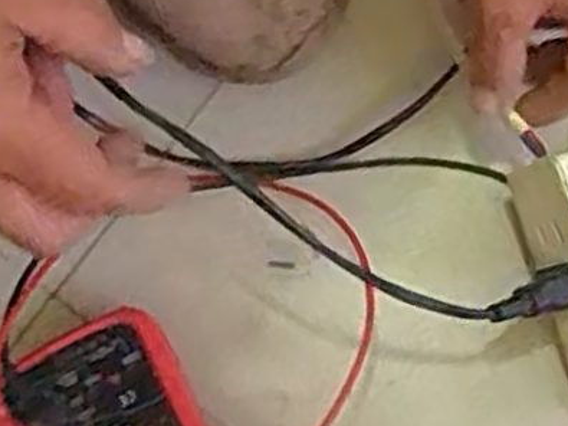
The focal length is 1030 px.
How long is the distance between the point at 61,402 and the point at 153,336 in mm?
48

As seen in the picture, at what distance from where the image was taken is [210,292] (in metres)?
0.502

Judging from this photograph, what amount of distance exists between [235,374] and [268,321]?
0.030 meters

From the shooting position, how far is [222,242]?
504 millimetres

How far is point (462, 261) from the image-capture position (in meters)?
0.493

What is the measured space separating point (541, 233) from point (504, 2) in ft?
0.367

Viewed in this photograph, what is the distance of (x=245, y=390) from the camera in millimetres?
492

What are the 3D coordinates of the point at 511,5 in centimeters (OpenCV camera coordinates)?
(9.1, -8.4, 40.7)

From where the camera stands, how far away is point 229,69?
1.603 ft

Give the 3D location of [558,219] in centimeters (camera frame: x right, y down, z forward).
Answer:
(12.1, 0.3, 44.9)

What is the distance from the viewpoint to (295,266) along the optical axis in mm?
497

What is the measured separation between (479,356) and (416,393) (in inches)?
1.37

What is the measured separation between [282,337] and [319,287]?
0.030m

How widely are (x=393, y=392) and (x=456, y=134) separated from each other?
5.05 inches

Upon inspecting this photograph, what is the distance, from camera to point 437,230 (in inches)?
19.55

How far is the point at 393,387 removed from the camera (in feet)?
1.594

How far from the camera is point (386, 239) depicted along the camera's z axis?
0.498 m

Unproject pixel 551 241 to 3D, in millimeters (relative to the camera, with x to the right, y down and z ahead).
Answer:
(120, 13, 455)
